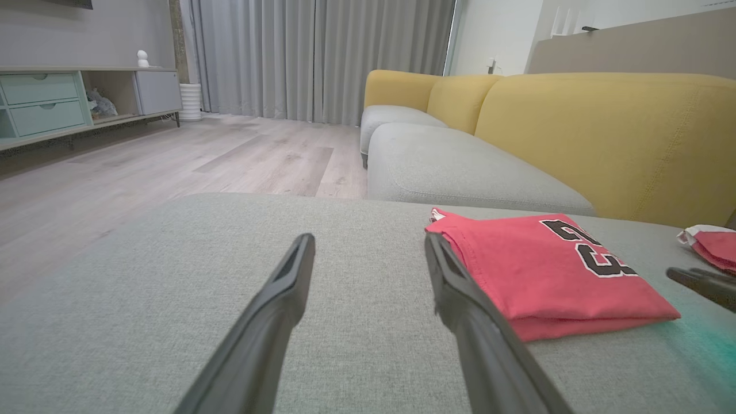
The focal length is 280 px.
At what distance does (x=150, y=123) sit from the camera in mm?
2593

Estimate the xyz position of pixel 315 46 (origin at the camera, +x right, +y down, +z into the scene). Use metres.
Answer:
(-0.605, -1.993, 3.210)

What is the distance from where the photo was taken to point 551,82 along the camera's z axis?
3.423 ft

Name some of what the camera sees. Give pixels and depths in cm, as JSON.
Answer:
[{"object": "yellow backrest", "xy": [604, 132], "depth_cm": 75.4}, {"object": "garment", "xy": [546, 270], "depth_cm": 26.0}]

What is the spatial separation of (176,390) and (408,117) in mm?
1980

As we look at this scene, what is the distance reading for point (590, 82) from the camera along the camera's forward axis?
0.850 meters

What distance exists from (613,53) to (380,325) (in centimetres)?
149.2

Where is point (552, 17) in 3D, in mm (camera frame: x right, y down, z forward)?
(1051, -1146, 1532)

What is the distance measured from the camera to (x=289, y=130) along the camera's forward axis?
9.484 feet

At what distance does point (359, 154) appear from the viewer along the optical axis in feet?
7.356

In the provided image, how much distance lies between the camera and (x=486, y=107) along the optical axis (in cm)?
151.8

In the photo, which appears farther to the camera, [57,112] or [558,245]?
[57,112]

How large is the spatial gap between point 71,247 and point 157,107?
1834 mm

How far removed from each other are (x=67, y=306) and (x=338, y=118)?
11.775ft

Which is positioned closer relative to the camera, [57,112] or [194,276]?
[194,276]

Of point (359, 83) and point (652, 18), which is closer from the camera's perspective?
point (652, 18)

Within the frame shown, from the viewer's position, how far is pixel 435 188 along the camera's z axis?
2.191ft

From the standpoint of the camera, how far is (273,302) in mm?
72
